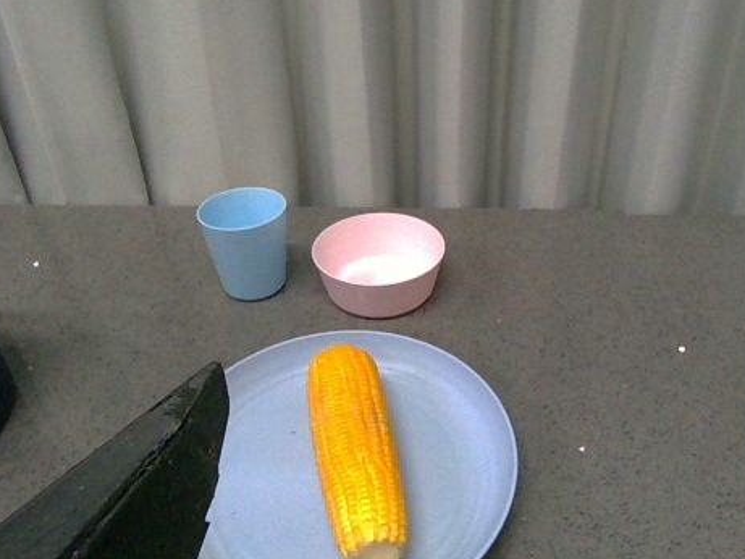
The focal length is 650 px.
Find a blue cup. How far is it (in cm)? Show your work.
Location: (243, 267)
Endpoints: (242, 188), (242, 299)
Apparent span = 299 - 188 = 111 px
Actual span ~ 10.4 cm
Distance = focal length * actual span / apparent span = 650 * 10.4 / 111 = 60.9 cm
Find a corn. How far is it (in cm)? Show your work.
Location: (354, 445)
Endpoints: (316, 464), (396, 450)
Apparent span = sqrt((396 - 316)**2 + (464 - 450)**2) = 81 px
Actual span ~ 4.8 cm
Distance = focal length * actual span / apparent span = 650 * 4.8 / 81 = 38.5 cm
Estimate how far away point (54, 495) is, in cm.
7.0
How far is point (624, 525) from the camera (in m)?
0.385
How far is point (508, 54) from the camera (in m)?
0.682
